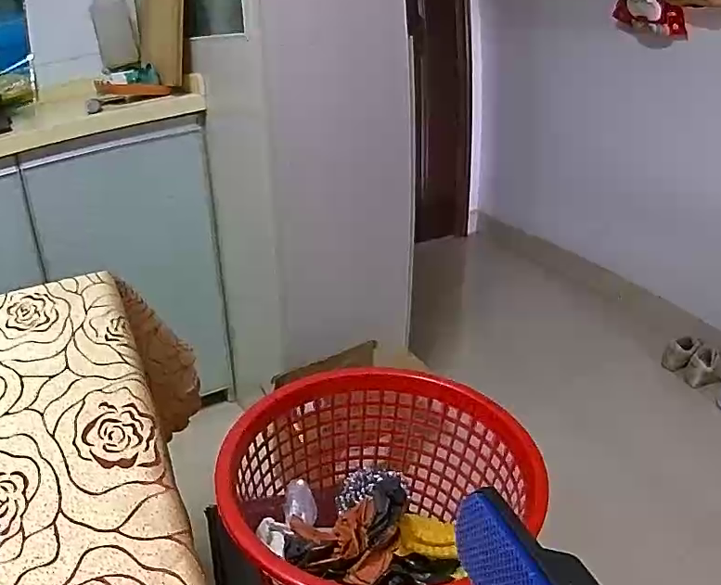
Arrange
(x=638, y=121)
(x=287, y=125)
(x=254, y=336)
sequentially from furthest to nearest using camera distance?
(x=638, y=121)
(x=254, y=336)
(x=287, y=125)

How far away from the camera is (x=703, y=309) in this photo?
5.618 ft

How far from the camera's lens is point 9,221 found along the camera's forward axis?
94.4 centimetres

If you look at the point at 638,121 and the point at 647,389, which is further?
the point at 638,121

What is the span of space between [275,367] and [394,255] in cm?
33.8

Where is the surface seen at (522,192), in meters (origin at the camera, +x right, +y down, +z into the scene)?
(0.692, -0.419, 2.315)

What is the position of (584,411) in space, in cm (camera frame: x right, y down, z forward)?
(62.0, 30.2, 145.0)

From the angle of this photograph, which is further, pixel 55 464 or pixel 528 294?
pixel 528 294

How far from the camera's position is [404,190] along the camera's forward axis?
44.39 inches

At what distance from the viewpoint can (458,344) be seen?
1726 mm

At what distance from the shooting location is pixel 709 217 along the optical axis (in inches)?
63.60

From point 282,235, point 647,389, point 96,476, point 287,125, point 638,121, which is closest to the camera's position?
point 96,476

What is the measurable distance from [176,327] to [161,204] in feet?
0.983

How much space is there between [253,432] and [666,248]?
185.5 cm

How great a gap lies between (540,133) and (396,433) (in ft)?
6.465

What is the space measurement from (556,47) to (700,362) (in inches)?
47.01

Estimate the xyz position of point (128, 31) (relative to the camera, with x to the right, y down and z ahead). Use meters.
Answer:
(-0.581, -0.722, 1.333)

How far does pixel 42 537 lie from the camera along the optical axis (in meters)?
0.260

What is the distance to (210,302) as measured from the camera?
50.60 inches

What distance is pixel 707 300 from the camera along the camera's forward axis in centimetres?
169.2

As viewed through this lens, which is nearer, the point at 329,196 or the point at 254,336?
the point at 329,196

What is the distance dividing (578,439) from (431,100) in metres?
1.433

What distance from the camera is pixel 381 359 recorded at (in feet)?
4.053
